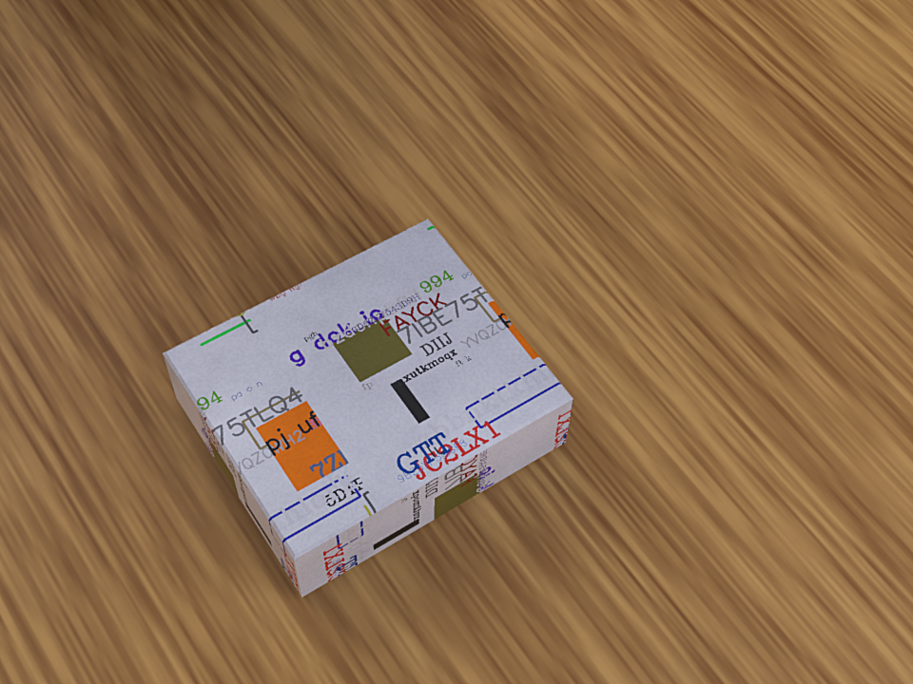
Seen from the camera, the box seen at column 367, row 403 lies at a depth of 36.4 cm.
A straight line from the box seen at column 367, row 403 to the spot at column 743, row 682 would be 12.1 cm long.
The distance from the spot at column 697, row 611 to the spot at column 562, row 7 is 22.6 cm.
